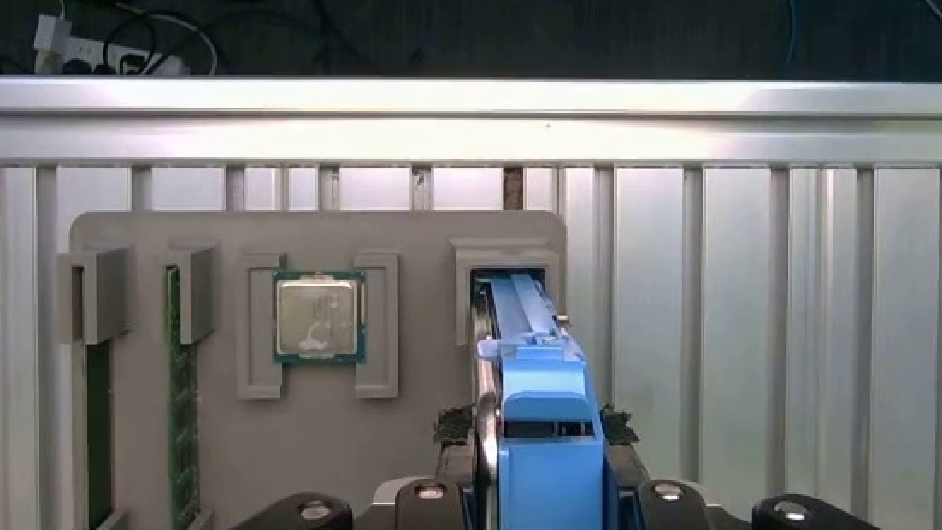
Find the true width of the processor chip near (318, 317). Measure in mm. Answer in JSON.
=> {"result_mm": 35}
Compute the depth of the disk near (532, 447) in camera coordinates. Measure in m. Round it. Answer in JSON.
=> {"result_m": 0.13}
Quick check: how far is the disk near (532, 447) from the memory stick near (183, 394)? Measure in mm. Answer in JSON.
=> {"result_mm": 190}
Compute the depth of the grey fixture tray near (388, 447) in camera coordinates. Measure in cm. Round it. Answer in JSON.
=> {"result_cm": 28}
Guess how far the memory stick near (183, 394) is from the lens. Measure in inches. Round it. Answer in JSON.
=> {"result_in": 10}
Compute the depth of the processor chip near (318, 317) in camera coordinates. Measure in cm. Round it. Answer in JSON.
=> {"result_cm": 27}
